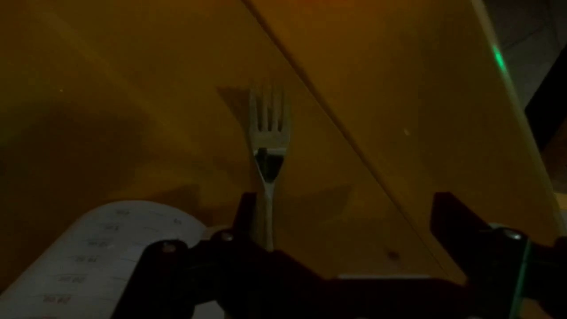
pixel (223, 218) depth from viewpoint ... 0.216 m
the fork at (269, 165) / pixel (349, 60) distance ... 0.072 m
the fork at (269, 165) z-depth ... 0.187 m
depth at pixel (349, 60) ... 0.165 m
